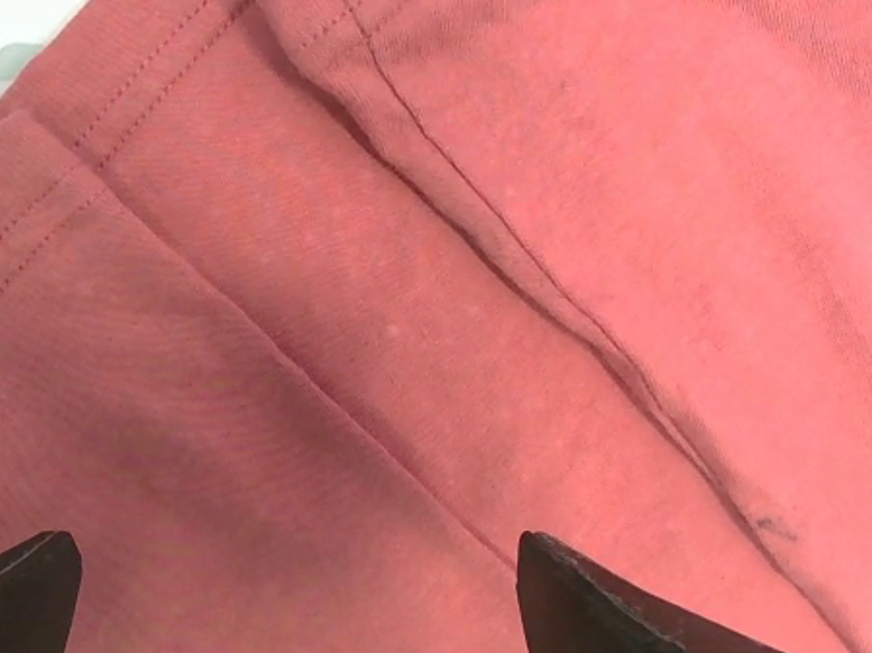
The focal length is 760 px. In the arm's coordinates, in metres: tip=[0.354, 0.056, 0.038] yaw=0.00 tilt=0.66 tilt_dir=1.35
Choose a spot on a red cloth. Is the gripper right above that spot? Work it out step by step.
Red cloth: at (343, 272)
Where the gripper would land: (278, 507)
Gap right in the image: about 0.014 m
Gap up in the image: about 0.053 m
Image right, in the arm's axes = (cos(yaw), sin(yaw)) = (cos(0.00), sin(0.00)) = (1.000, 0.000)
Image up, in the arm's axes = (-sin(yaw), cos(yaw)) = (0.000, 1.000)
Move = gap right * image right + gap up * image up = 0.014 * (1.000, 0.000) + 0.053 * (0.000, 1.000) = (0.014, 0.053) m
Target = tip + move = (0.354, 0.056) + (0.014, 0.053) = (0.368, 0.109) m
Distance to move = sqrt(0.014^2 + 0.053^2) = 0.055 m
Lined up (within 0.02 m)? 0.055 >= 0.02, so no
